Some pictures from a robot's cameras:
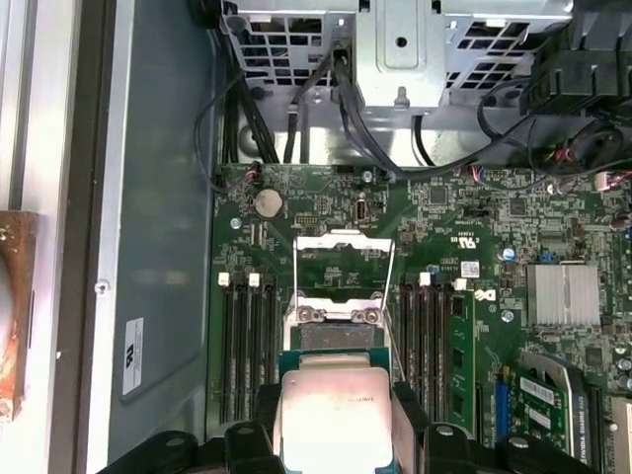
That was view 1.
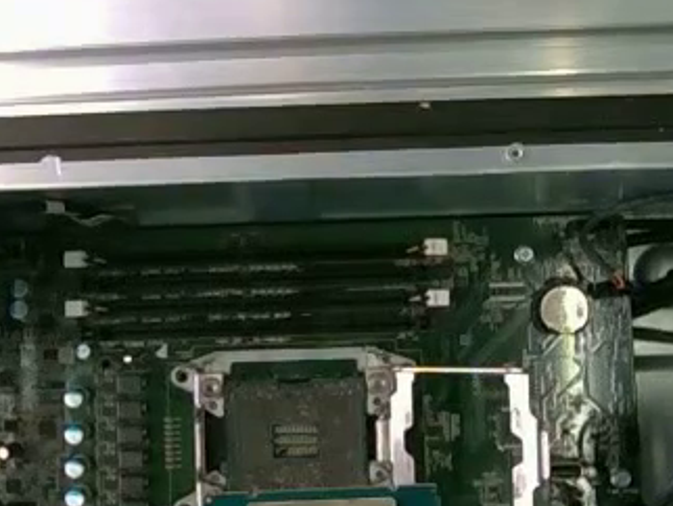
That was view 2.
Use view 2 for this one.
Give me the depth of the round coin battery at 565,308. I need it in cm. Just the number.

35.1

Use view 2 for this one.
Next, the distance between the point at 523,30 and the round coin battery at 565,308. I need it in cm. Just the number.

13.1

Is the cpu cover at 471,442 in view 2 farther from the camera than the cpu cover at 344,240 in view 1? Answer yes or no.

Yes.

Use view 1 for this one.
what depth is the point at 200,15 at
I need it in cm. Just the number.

23.8

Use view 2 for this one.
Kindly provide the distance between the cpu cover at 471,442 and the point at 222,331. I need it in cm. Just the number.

11.4

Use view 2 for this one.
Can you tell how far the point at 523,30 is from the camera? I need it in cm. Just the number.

39.0

